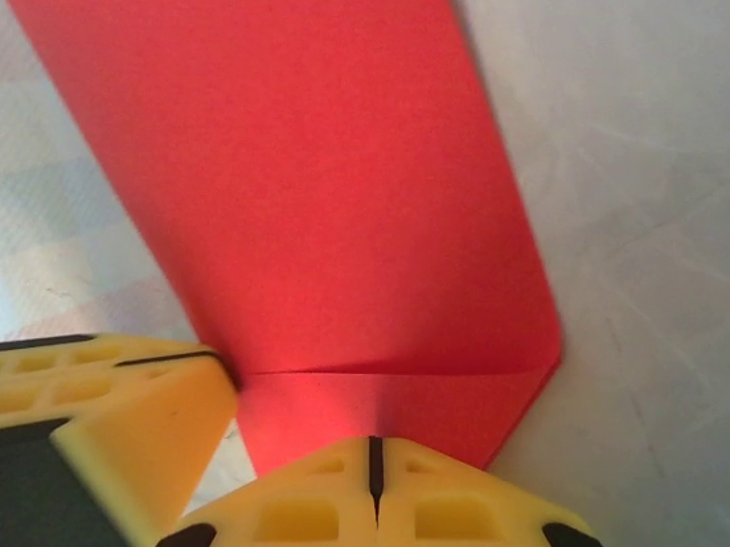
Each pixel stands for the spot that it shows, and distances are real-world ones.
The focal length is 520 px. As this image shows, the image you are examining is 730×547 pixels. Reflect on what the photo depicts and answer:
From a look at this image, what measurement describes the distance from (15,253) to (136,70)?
16.0 centimetres

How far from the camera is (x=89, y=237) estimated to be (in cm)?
16.1

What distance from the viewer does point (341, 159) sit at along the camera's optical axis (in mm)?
81

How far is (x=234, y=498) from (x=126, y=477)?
0.130 ft

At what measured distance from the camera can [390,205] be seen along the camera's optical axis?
0.078 m

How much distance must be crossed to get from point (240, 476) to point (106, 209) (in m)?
0.086

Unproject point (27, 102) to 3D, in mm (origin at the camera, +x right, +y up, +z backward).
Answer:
(-101, 51, -154)

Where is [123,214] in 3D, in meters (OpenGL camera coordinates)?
(-0.065, 0.016, -0.139)

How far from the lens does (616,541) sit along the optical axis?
0.241 feet

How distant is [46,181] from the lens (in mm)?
168

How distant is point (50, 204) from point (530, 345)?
167mm

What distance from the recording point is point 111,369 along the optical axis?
113 millimetres

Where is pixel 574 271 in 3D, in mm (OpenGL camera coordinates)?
(25, 0, -63)

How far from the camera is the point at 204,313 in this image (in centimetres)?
12.8

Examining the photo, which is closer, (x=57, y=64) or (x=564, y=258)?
(x=564, y=258)

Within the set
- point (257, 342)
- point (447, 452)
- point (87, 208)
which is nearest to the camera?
point (447, 452)

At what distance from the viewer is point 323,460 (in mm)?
80

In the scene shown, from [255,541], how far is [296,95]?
6.3 cm

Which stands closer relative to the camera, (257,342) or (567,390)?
(567,390)

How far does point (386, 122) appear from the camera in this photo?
7.2cm

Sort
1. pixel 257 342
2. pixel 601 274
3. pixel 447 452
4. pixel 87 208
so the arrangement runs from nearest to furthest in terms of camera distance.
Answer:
pixel 601 274 < pixel 447 452 < pixel 257 342 < pixel 87 208

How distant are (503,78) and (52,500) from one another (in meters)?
0.100

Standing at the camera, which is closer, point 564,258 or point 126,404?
point 564,258
